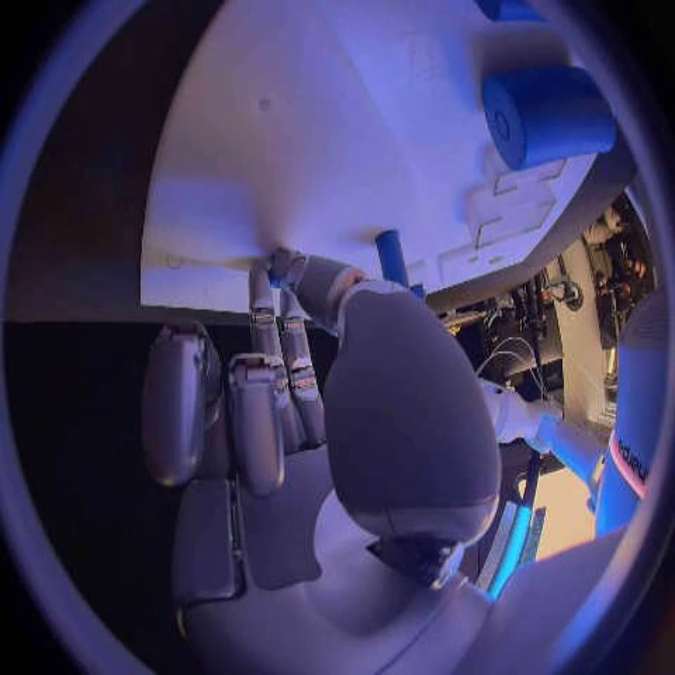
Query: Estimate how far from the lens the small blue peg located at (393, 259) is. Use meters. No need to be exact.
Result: 0.11 m.
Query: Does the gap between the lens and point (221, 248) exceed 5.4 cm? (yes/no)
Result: Yes.
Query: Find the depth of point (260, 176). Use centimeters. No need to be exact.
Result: 7 cm.
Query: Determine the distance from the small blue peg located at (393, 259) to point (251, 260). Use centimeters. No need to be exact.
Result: 10 cm.
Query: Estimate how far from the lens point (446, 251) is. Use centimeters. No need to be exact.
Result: 17 cm.
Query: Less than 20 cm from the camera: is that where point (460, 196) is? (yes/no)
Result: Yes.
